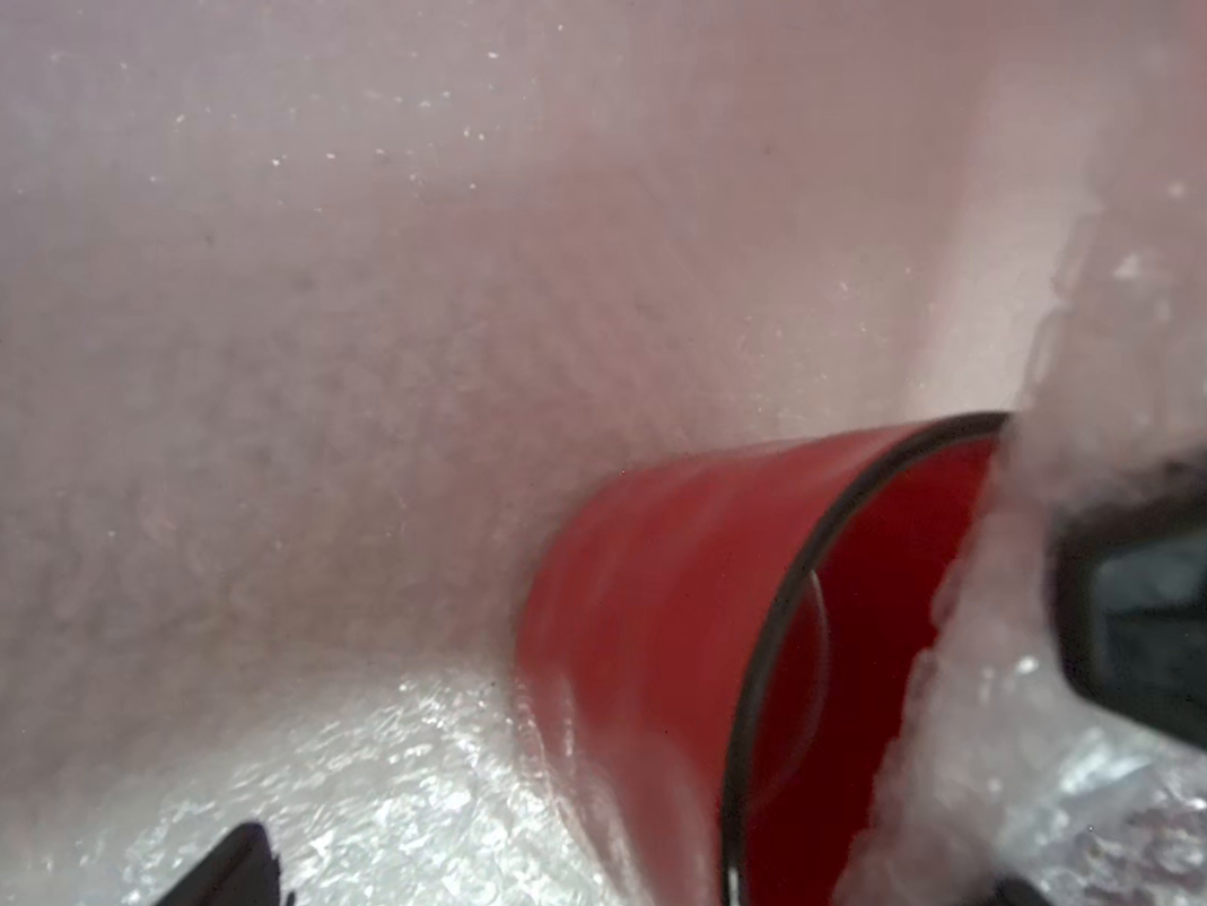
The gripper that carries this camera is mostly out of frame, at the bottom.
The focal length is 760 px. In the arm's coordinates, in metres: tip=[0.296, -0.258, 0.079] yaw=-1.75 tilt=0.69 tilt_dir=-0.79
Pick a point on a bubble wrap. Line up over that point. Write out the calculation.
Bubble wrap: at (164, 246)
Going straight down, the gripper lands at: (455, 737)
Error right in the picture ~ -0.054 m
Error up in the picture ~ 0.086 m
Picture right, in the arm's axes = (cos(yaw), sin(yaw)) = (cos(-1.75), sin(-1.75)) = (-0.178, -0.984)
Picture up, in the arm's axes = (-sin(yaw), cos(yaw)) = (0.984, -0.178)
Move = error right * picture right + error up * picture up = -0.054 * (-0.178, -0.984) + 0.086 * (0.984, -0.178) = (0.094, 0.038) m
Target = tip + move = (0.296, -0.258) + (0.094, 0.038) = (0.390, -0.220) m
Distance to move = sqrt(0.094**2 + 0.038**2) = 0.101 m
Lined up before the move (within 0.02 m)? 0.101 >= 0.02, so no
